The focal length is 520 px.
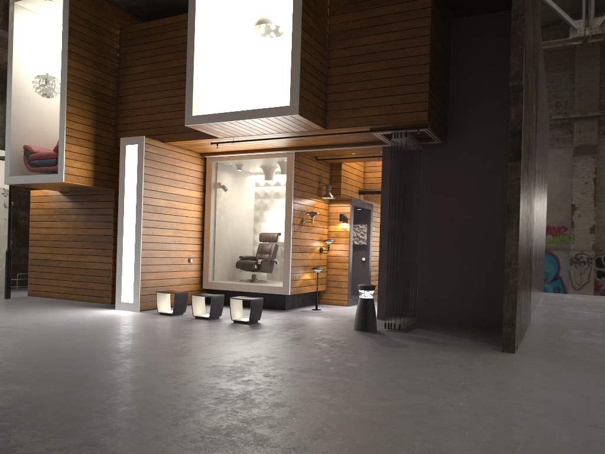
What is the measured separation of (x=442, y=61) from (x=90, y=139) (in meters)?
6.29

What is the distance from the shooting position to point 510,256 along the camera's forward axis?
21.0 feet

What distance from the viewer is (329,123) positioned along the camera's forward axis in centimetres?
812

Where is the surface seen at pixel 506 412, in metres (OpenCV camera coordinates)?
(1.53, 1.20, 3.93)

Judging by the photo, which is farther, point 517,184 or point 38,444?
point 517,184

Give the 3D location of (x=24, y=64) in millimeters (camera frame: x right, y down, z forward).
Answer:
(-5281, -3578, 9941)

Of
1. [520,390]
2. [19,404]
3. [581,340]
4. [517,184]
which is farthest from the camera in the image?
[581,340]

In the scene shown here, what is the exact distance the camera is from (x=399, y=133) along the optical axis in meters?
8.25

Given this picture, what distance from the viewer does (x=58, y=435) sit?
3.17m

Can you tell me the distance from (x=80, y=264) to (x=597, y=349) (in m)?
9.17

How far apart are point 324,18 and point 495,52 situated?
111 inches

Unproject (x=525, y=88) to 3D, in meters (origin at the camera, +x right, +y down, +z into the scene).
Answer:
(2.78, -2.05, 6.53)

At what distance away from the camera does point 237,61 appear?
919 cm

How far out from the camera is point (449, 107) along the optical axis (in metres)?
8.69

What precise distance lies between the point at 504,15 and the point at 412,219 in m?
3.56

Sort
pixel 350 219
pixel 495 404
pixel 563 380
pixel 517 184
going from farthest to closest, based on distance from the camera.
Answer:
pixel 350 219, pixel 517 184, pixel 563 380, pixel 495 404

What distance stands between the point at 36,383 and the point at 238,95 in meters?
6.37

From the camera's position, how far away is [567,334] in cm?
806

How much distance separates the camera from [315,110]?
7.84 metres

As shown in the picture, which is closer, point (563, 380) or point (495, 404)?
point (495, 404)

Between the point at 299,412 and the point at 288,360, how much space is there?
1761 millimetres

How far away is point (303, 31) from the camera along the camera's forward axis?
740cm

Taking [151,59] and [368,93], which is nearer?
[368,93]
